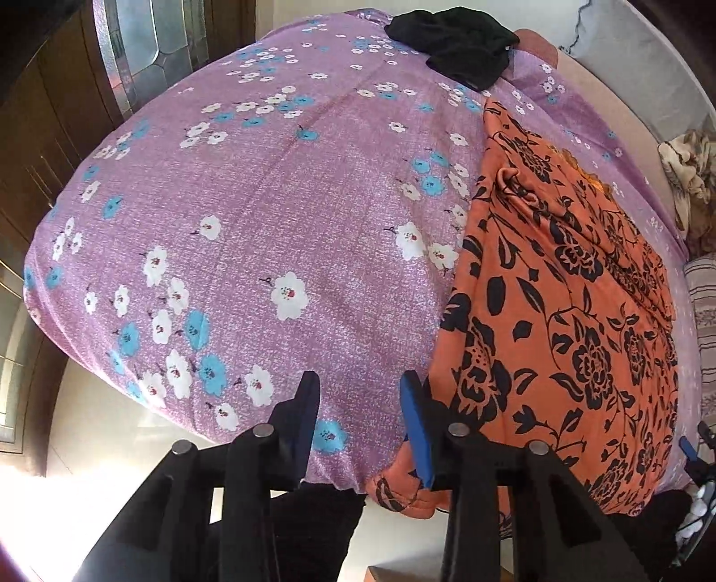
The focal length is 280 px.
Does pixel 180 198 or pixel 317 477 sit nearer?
pixel 317 477

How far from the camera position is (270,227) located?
0.549ft

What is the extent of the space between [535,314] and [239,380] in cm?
20.1

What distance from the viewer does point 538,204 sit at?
19.6cm

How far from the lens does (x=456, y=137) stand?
252 mm

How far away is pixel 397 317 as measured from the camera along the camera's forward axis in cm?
15.8

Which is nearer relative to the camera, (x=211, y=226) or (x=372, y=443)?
(x=372, y=443)

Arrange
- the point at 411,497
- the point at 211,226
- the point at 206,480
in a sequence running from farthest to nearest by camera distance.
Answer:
the point at 211,226 → the point at 411,497 → the point at 206,480

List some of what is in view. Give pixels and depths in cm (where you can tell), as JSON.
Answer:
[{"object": "orange garment", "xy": [577, 321], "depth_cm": 17.8}, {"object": "purple flowered bed", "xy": [269, 201], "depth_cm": 17.5}, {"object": "crumpled black garment", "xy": [452, 40]}]

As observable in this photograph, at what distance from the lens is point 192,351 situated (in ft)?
0.46

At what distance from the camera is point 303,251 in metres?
0.16

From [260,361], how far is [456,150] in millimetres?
269

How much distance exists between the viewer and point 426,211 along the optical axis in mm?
194

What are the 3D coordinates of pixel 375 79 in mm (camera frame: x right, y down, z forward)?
(26, -323, 289)

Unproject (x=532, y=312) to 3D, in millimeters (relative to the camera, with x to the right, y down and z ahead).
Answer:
(127, 3, 170)

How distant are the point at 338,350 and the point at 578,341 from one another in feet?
0.64

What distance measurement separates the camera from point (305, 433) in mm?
81

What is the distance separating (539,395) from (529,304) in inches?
2.59
